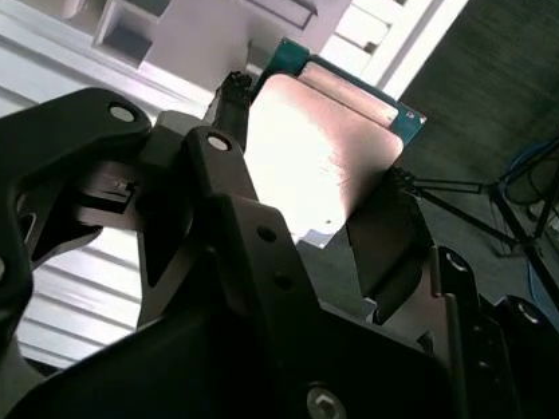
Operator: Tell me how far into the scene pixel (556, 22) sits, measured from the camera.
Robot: 1.190 meters
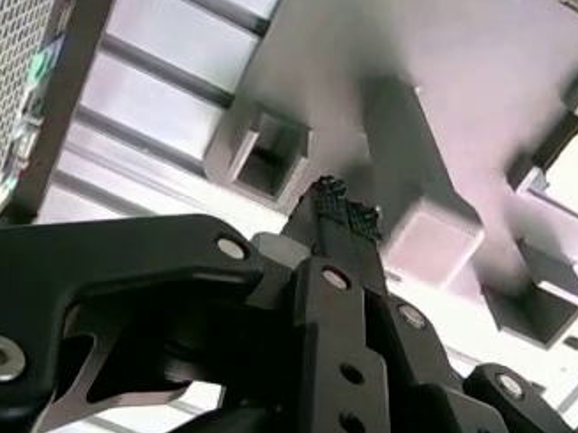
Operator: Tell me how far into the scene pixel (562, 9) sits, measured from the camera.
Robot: 0.329 meters
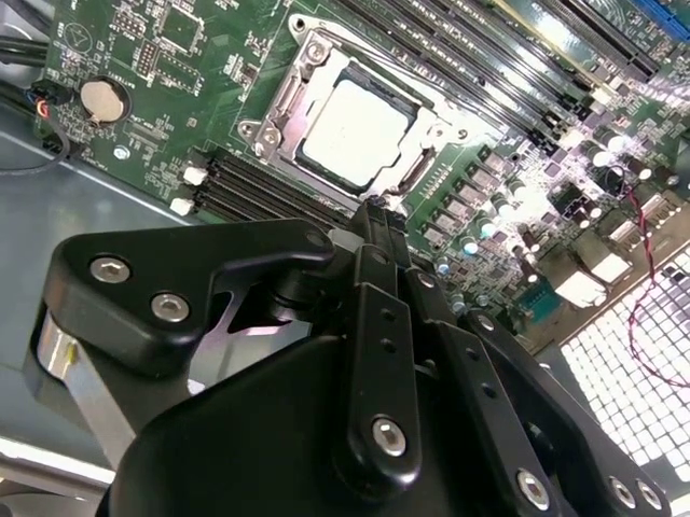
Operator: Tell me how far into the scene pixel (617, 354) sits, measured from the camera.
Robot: 0.214 meters
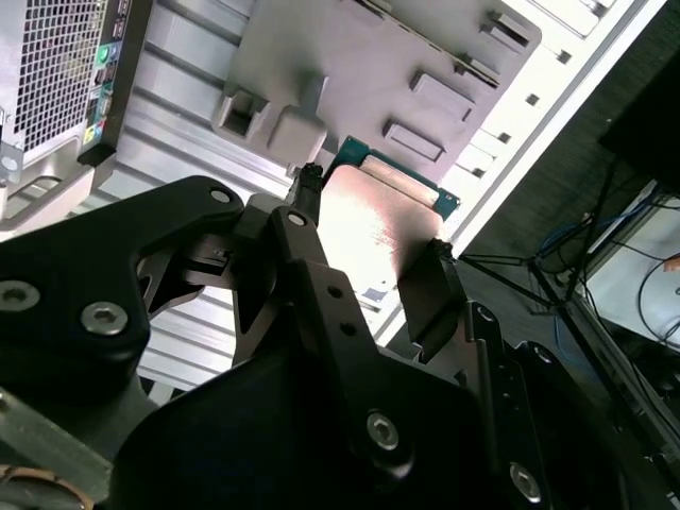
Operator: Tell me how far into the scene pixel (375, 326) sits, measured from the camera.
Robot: 0.524 meters
